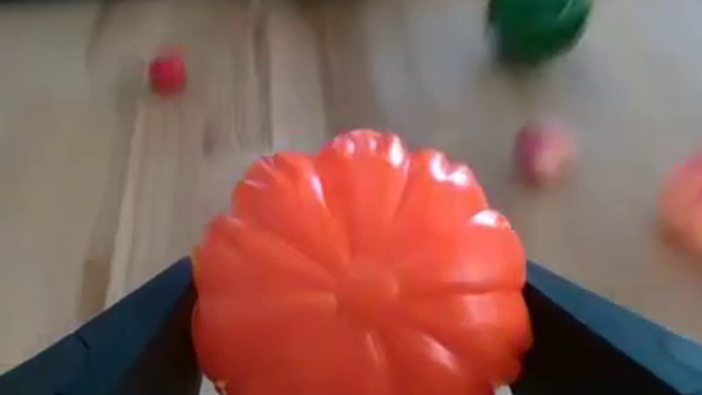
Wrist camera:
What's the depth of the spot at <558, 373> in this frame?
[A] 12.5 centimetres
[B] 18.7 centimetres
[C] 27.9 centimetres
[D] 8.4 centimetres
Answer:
D
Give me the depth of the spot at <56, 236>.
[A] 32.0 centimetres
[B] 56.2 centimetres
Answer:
A
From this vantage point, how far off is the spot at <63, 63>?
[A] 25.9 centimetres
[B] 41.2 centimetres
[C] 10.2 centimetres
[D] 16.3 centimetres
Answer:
B
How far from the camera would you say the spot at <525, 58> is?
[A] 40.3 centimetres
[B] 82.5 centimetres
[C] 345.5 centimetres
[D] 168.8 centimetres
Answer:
A
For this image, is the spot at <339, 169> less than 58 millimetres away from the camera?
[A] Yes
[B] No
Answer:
B
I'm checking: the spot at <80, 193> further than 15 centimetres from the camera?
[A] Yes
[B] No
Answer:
A
